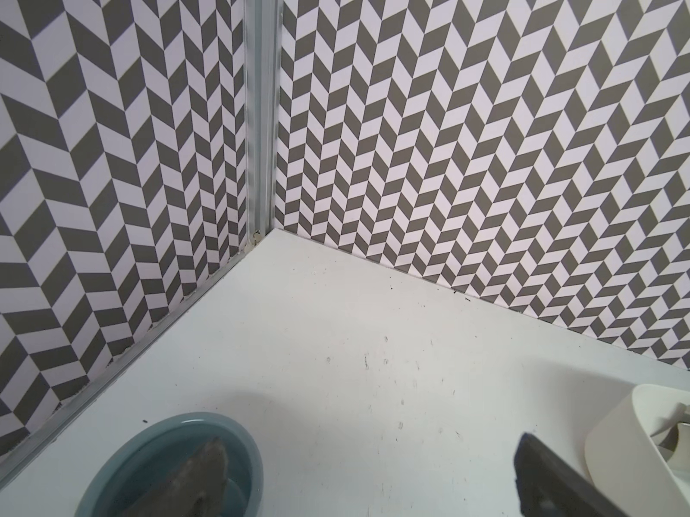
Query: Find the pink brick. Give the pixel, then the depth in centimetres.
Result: This photo doesn't show any pink brick.
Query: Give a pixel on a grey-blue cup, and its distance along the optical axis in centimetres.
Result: x=131, y=457, 15 centimetres
